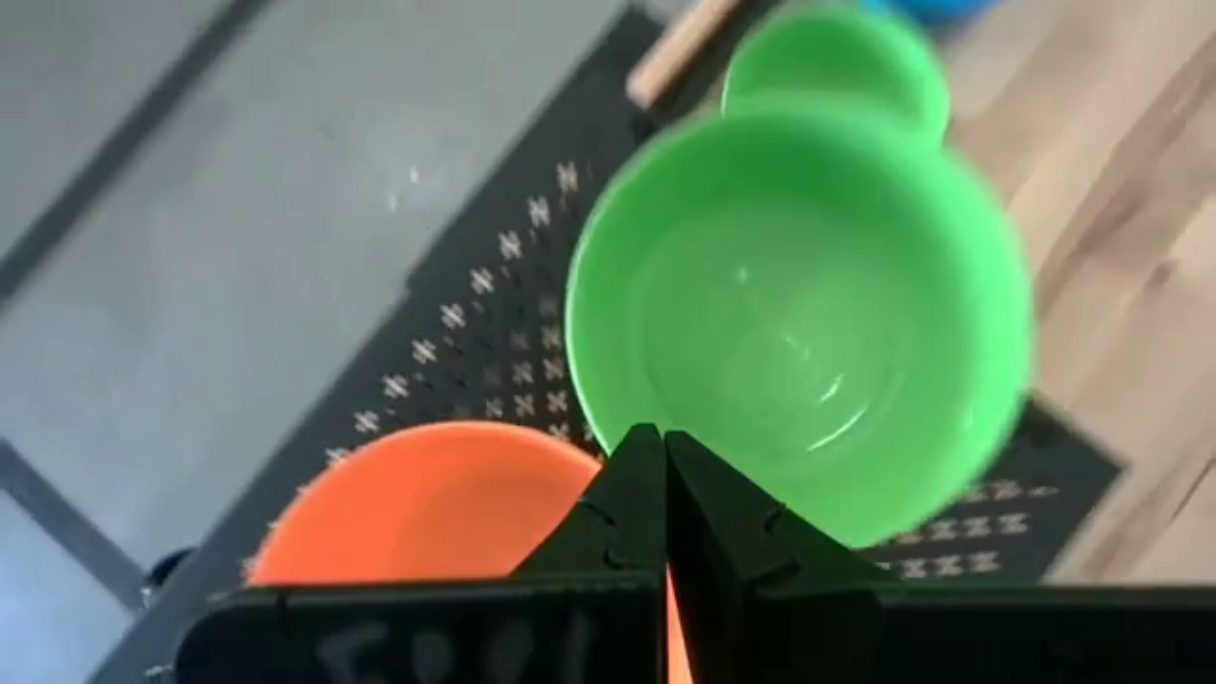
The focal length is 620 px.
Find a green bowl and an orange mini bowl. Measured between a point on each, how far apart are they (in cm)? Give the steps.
Green bowl: at (800, 322), depth: about 20.5 cm
Orange mini bowl: at (437, 506), depth: about 19.0 cm
Offset in the image plane: about 13.0 cm
Depth offset = 20.5 - 19.0 = 1.5 cm
Straight-line distance = sqrt(offset in the image plane^2 + depth offset^2) = sqrt(13.0^2 + 1.5^2) = 13.1 cm
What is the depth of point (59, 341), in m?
1.26
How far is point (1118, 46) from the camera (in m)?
0.37
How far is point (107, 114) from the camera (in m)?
1.32
